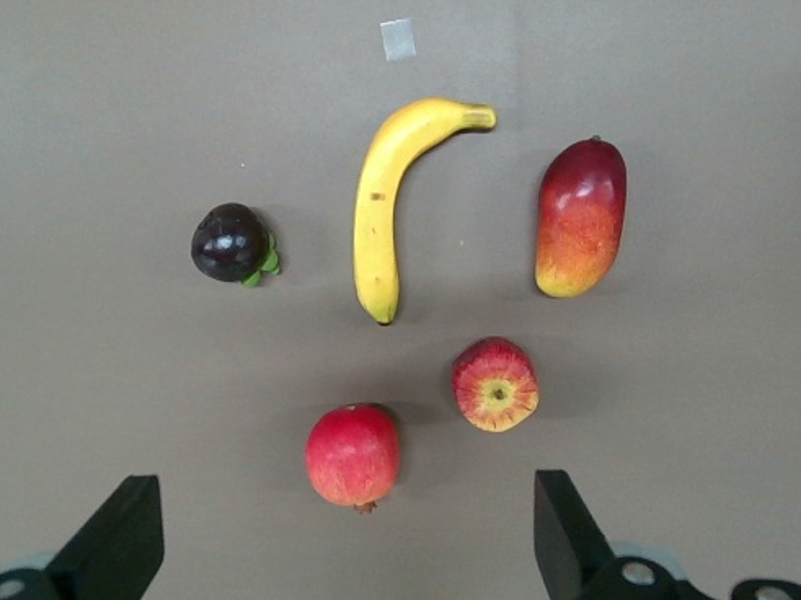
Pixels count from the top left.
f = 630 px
Wrist camera up/down from the gripper's centerline toward the banana: up
TCP lateral offset to the banana (millimetres; use signs: + is right): 35
tool tip to the apple seen at [493, 375] (millimetres): 324
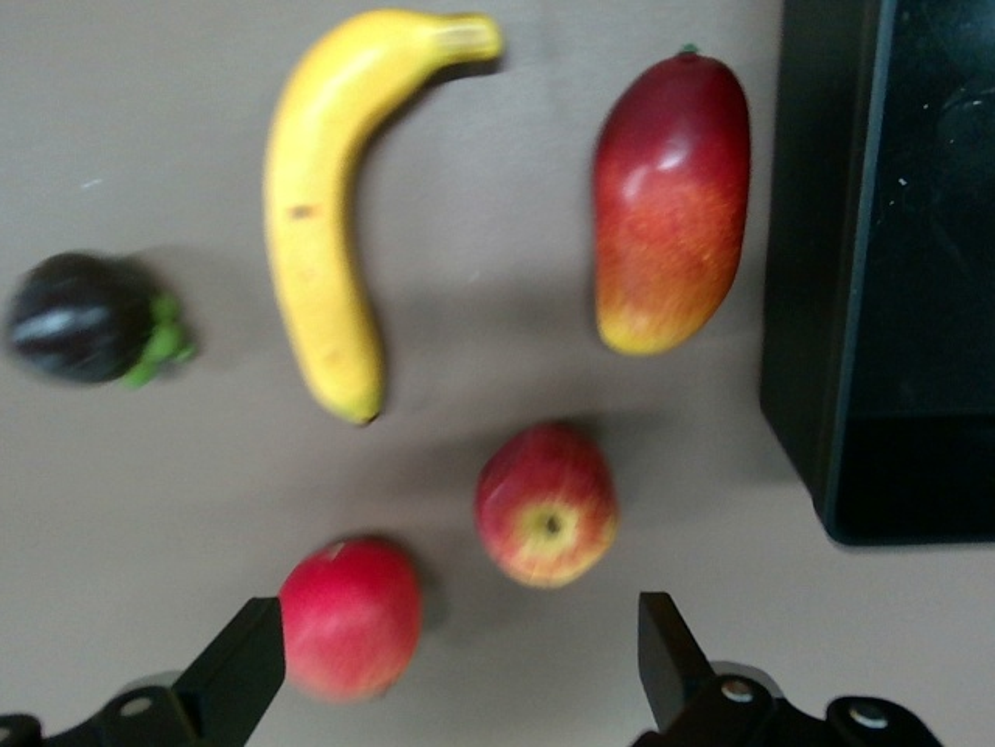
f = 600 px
Wrist camera up/down from the gripper's centerline toward the banana: up
TCP lateral offset to the banana (millimetres; count right as positive): -42
tool tip to the apple seen at [544, 506] (millimetres): 110
